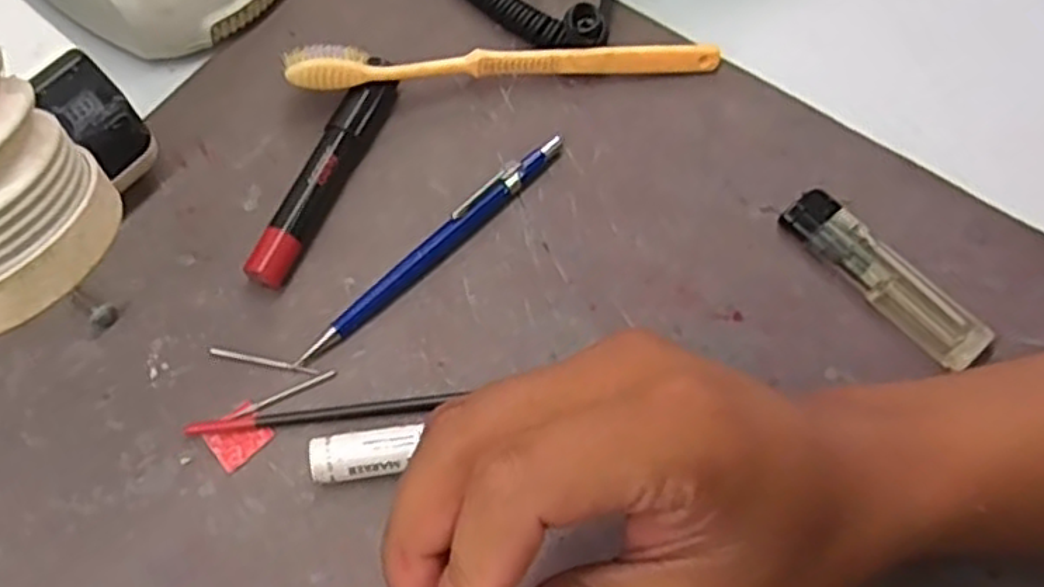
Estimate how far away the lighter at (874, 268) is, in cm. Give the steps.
Edges: (793, 203), (979, 359)
Real span across the line of sight ≈ 9.3 cm
Apparent span = √((979 - 793)² + (359 - 203)²) = 243 px
Focal length ≈ 830 px
Depth = focal length × real span / apparent span = 830 × 9.3 / 243 = 31.8 cm
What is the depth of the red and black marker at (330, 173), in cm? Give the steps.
Edges: (381, 81), (259, 286)
Real span across the line of sight ≈ 9.8 cm
Apparent span = √((381 - 259)² + (286 - 81)²) = 239 px
Depth = focal length × real span / apparent span = 830 × 9.8 / 239 = 34.0 cm
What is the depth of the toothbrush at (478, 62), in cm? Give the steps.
Edges: (283, 68), (718, 68)
Real span across the line of sight ≈ 18.6 cm
Apparent span = 718 - 283 = 435 px
Depth = focal length × real span / apparent span = 830 × 18.6 / 435 = 35.5 cm
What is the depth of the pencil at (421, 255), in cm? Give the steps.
Edges: (302, 364), (560, 138)
Real span across the line of sight ≈ 13.6 cm
Apparent span = √((560 - 302)² + (364 - 138)²) = 343 px
Depth = focal length × real span / apparent span = 830 × 13.6 / 343 = 32.9 cm
